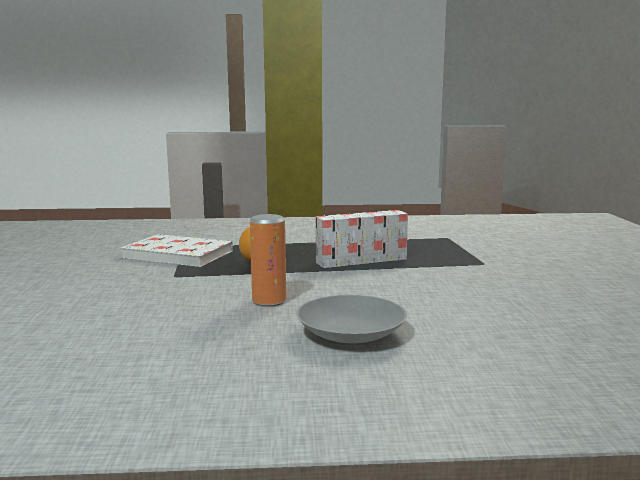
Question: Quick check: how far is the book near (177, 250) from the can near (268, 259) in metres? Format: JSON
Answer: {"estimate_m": 0.330}

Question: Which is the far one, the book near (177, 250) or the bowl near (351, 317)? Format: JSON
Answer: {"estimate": "book"}

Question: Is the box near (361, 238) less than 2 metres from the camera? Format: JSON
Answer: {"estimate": true}

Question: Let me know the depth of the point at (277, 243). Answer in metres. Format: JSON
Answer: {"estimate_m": 0.916}

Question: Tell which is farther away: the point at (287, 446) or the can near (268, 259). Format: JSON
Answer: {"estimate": "can near (268, 259)"}

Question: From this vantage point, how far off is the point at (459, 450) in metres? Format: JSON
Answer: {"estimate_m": 0.565}

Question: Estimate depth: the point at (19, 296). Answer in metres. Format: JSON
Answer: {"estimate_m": 0.989}

